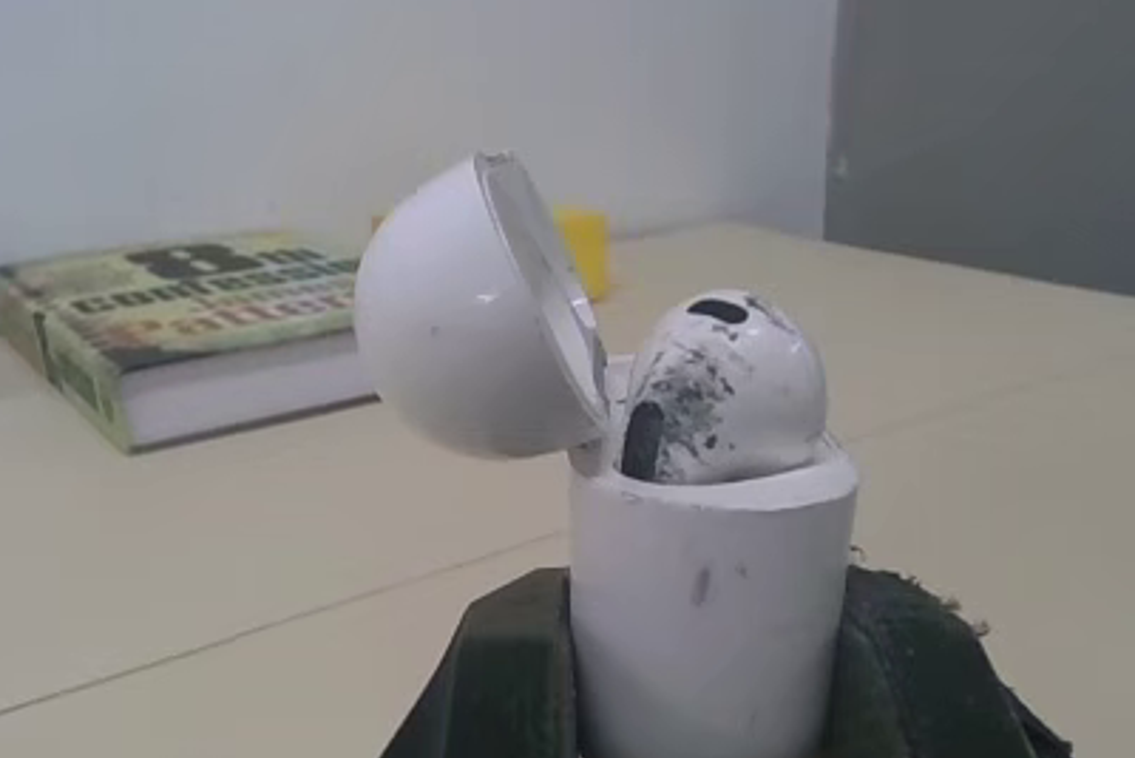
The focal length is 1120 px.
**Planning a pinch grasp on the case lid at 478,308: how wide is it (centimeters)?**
1.6 cm.

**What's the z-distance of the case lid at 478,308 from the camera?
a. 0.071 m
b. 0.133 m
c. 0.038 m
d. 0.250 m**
a.

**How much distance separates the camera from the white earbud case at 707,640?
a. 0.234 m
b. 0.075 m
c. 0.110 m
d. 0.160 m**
b.

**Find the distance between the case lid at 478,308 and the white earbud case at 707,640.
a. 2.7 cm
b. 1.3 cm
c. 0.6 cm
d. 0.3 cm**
a.

